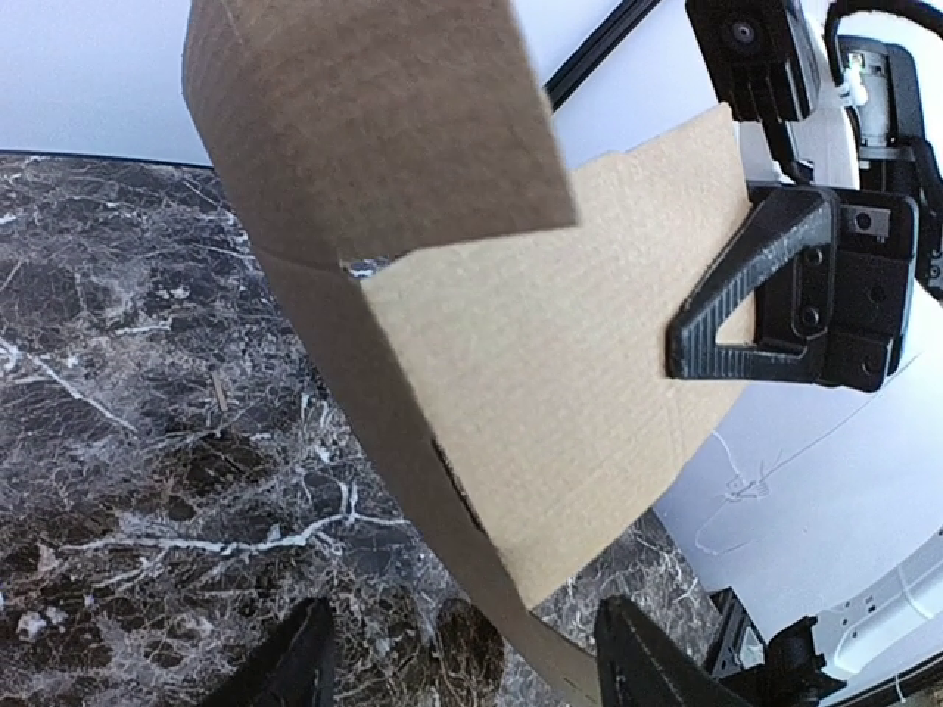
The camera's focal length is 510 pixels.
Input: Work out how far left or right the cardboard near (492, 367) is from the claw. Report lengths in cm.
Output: right: 0.4 centimeters
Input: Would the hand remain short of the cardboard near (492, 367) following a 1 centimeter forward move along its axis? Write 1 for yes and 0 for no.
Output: 1
